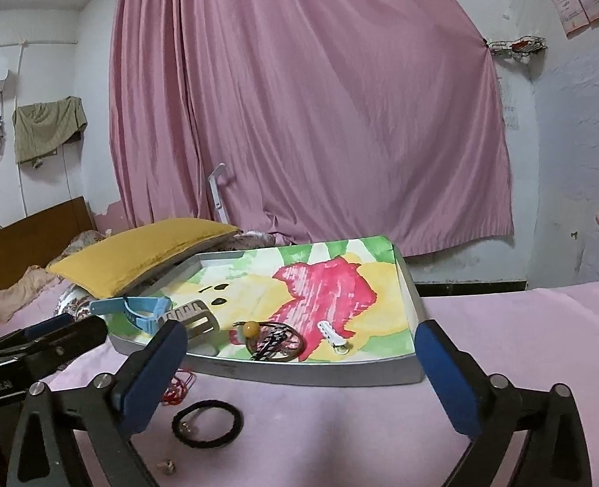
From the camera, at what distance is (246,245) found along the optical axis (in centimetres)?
105.7

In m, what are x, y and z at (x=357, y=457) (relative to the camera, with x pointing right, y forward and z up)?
(0.039, 0.137, -0.142)

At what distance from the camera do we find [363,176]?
48.27 inches

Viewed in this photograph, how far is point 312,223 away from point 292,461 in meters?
1.32

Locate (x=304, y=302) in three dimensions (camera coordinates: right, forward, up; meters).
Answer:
(0.006, 0.334, -0.073)

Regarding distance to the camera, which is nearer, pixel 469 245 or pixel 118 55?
pixel 469 245

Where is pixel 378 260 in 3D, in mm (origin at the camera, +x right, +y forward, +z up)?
(113, 381, -24)

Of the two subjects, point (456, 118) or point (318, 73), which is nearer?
point (456, 118)

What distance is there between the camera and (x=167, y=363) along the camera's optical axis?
0.08 m

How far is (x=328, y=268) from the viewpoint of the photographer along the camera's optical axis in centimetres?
39.5

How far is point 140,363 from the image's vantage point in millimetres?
71

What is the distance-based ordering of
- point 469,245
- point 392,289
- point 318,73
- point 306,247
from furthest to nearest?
point 469,245, point 318,73, point 306,247, point 392,289

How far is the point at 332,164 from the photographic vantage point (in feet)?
4.13

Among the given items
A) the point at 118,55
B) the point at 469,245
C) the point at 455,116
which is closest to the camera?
the point at 455,116

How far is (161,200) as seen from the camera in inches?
65.70

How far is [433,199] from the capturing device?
1166 millimetres

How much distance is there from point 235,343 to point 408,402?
0.597 ft

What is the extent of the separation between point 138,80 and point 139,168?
0.63 metres

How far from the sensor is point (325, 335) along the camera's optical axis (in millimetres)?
262

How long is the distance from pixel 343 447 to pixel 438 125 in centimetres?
124.4

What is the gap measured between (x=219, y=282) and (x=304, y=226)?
1056 millimetres

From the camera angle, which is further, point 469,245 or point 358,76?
point 469,245

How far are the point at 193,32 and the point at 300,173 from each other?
111.8 centimetres
